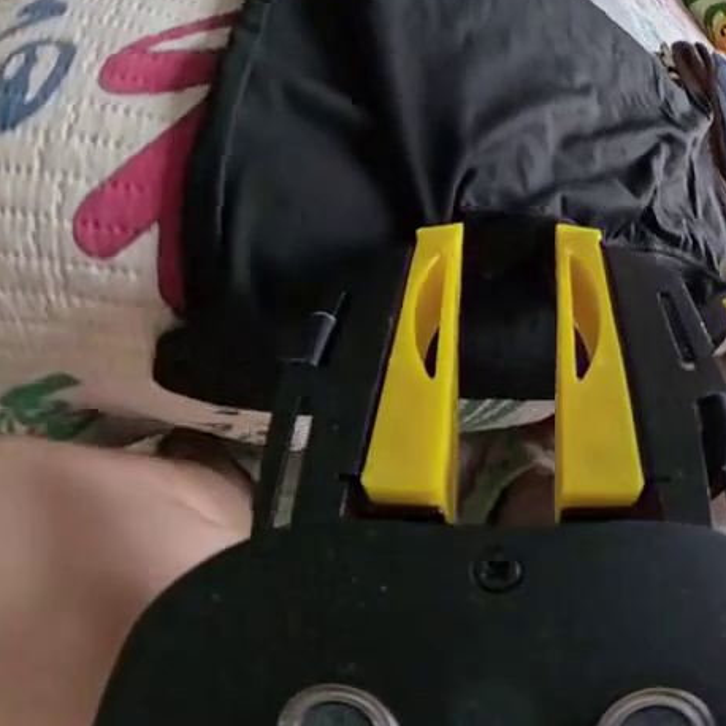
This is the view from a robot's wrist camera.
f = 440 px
- Is the gap between the camera and the point at 127,119 smaller than 10 centimetres?
a) No
b) Yes
- a) No
- Does the point at 311,216 lie farther from the camera than the point at 347,436?
a) Yes
b) No
- a) Yes
- Which of the point at 217,382 and the point at 604,97 is at the front, depth-wise?
a) the point at 604,97
b) the point at 217,382
- b) the point at 217,382
- Is the camera more than 4 centimetres away from the point at 327,573?
a) Yes
b) No
- a) Yes
